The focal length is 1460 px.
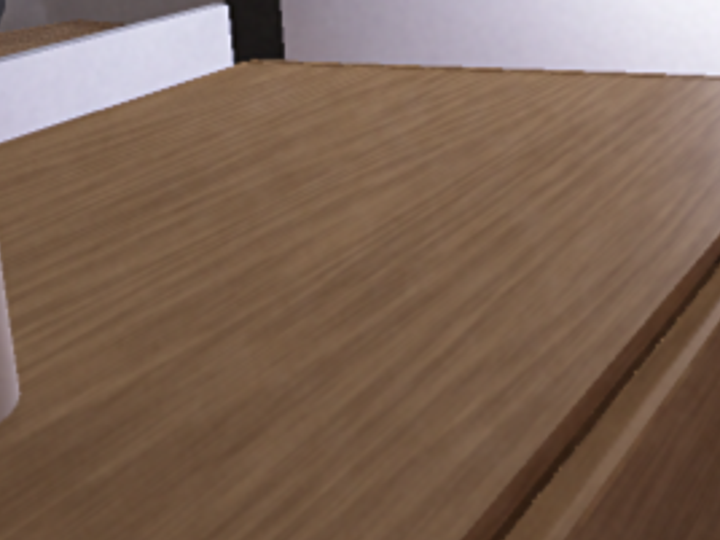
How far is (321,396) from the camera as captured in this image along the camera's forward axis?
12.01 inches

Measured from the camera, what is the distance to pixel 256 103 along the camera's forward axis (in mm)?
608

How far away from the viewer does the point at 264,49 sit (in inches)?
100.87

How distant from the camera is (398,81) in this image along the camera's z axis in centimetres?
63.5

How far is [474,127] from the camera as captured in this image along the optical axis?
539mm

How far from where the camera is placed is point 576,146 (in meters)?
0.500

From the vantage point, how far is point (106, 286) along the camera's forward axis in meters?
0.386

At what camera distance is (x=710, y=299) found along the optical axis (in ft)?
1.202
